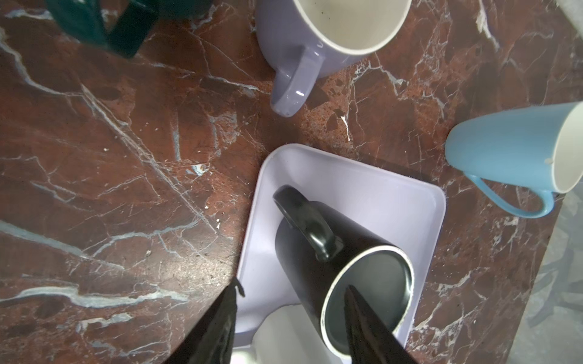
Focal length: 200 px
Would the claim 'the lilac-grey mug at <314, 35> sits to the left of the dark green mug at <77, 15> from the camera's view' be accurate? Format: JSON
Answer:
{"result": "no"}
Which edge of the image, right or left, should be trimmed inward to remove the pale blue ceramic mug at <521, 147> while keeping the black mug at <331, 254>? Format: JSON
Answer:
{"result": "right"}
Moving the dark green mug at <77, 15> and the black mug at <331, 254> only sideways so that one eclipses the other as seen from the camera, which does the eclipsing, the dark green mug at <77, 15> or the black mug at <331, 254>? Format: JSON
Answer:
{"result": "the dark green mug"}
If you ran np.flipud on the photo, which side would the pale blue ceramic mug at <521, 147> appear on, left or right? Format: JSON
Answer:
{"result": "right"}
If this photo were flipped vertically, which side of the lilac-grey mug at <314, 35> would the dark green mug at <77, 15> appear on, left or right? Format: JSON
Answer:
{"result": "left"}
